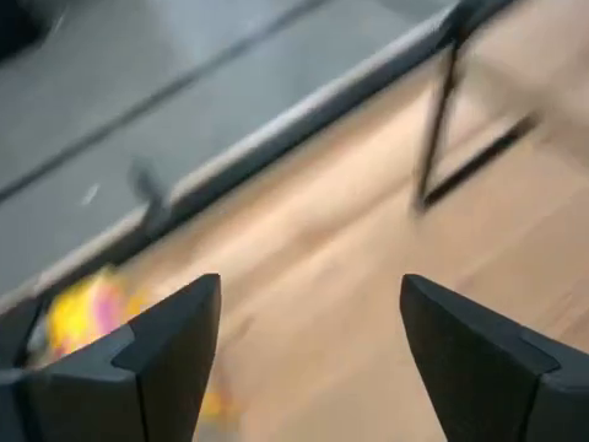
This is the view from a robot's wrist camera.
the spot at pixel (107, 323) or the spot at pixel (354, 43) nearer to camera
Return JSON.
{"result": "spot at pixel (107, 323)"}

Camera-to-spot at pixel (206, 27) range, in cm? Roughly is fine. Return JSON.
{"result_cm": 206}

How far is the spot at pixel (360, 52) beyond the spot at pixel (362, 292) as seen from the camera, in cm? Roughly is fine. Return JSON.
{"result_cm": 147}

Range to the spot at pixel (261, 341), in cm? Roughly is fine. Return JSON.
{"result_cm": 30}

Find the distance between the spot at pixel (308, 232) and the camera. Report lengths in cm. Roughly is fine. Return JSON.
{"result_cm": 34}

